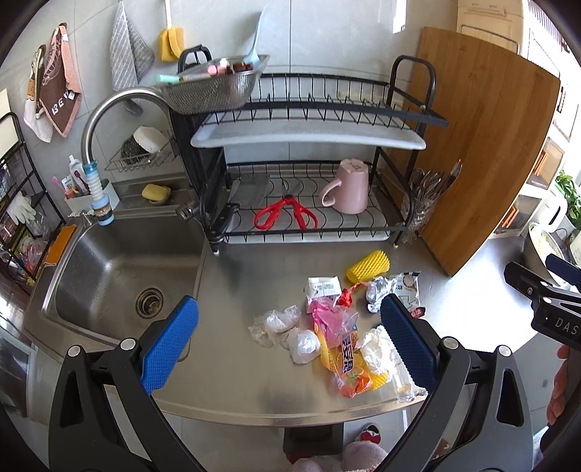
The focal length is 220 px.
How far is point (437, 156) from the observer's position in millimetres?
399

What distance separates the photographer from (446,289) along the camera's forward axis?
1.308 ft

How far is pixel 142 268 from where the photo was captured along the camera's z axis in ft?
2.24

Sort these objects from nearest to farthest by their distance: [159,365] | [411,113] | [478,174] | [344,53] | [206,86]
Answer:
1. [159,365]
2. [206,86]
3. [411,113]
4. [478,174]
5. [344,53]

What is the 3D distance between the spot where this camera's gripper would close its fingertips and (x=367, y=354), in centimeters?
21.9

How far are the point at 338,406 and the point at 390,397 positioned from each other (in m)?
0.09

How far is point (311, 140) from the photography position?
0.942ft

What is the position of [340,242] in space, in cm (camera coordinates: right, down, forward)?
(11.0, 1.9, 48.6)

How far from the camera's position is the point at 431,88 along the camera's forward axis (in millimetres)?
257

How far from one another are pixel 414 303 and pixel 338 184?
28.3cm

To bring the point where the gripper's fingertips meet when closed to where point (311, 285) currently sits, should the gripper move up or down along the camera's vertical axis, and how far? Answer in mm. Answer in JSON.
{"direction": "down", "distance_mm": 42}

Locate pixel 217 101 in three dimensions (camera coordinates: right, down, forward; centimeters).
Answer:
(-7.7, -14.0, 19.6)

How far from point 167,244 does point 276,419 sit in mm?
604

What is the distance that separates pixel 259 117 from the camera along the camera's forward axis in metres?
0.32

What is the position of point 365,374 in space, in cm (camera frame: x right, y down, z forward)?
(10.0, 18.9, 24.4)

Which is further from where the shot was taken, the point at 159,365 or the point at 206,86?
the point at 206,86

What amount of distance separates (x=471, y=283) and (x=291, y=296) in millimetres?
441

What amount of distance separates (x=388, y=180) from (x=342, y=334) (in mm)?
434

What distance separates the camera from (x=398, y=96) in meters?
0.44

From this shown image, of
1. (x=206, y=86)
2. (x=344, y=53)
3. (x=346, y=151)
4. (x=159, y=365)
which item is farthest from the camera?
(x=346, y=151)

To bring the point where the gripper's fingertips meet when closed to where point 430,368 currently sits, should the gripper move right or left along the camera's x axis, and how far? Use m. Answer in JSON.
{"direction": "right", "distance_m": 0.051}

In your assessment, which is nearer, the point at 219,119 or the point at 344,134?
the point at 344,134

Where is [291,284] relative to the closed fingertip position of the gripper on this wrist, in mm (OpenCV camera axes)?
(1, 62, 287)

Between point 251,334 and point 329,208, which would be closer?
point 251,334

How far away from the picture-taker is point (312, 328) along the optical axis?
35.8cm

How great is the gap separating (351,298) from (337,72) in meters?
0.48

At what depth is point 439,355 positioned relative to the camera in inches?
2.38
